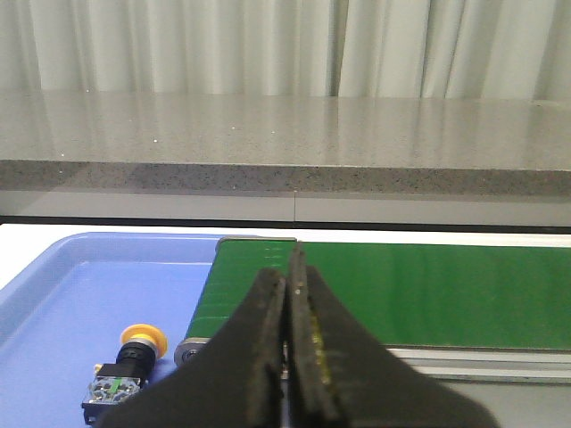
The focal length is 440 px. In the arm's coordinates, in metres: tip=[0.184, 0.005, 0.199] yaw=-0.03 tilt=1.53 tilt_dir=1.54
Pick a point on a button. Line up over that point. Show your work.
Button: pixel (126, 366)
Spot straight below the gripper: below the image
Gap right in the image ≈ -0.110 m
Gap up in the image ≈ 0.165 m
Image right, in the arm's axes = (cos(yaw), sin(yaw)) = (cos(-0.03), sin(-0.03)) = (1.000, -0.030)
Image up, in the arm's axes = (-sin(yaw), cos(yaw)) = (0.030, 1.000)
Move = gap right × image right + gap up × image up = -0.110 × (1.000, -0.030) + 0.165 × (0.030, 1.000) = (-0.105, 0.168) m
Target = tip + move = (0.184, 0.005) + (-0.105, 0.168) = (0.079, 0.173) m
Length of the move = √((-0.105)² + 0.168²) = 0.198 m
Lined up before the move (within 0.02 m)? 0.198 ≥ 0.02, so no
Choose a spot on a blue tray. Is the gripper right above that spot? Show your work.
Blue tray: pixel (54, 311)
Spot straight below the gripper: below the image
Gap right in the image ≈ -0.211 m
Gap up in the image ≈ 0.260 m
Image right, in the arm's axes = (cos(yaw), sin(yaw)) = (cos(-0.03), sin(-0.03)) = (1.000, -0.030)
Image up, in the arm's axes = (-sin(yaw), cos(yaw)) = (0.030, 1.000)
Move = gap right × image right + gap up × image up = -0.211 × (1.000, -0.030) + 0.260 × (0.030, 1.000) = (-0.203, 0.266) m
Target = tip + move = (0.184, 0.005) + (-0.203, 0.266) = (-0.019, 0.271) m
Length of the move = √((-0.203)² + 0.266²) = 0.335 m
Lined up (within 0.02 m)? 0.335 ≥ 0.02, so no
